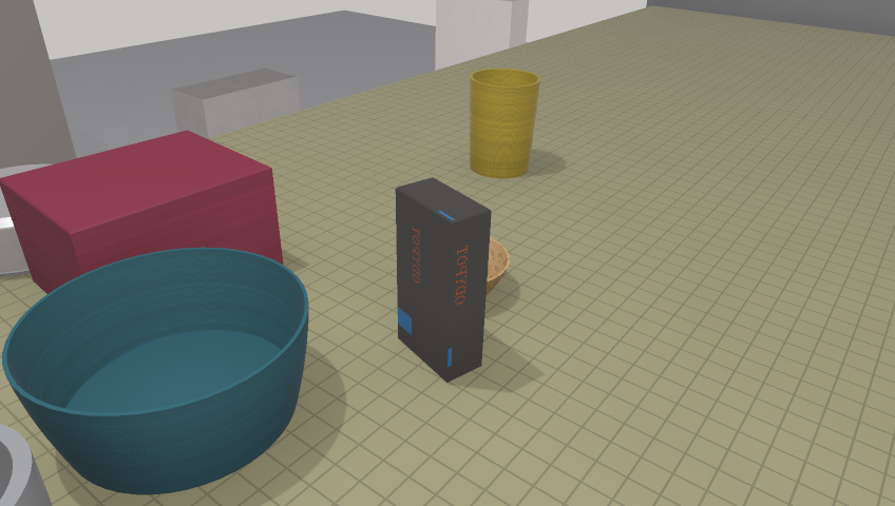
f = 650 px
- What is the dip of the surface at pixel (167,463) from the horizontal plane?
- About 78 deg
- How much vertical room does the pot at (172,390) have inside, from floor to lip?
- About 4.1 cm
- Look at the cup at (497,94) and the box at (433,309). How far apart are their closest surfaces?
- About 19.1 cm
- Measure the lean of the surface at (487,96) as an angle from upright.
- About 2 deg
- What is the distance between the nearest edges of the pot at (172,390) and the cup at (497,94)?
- About 23.1 cm
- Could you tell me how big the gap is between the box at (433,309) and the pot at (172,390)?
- About 4.4 cm
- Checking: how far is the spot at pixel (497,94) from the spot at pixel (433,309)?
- About 22.7 cm
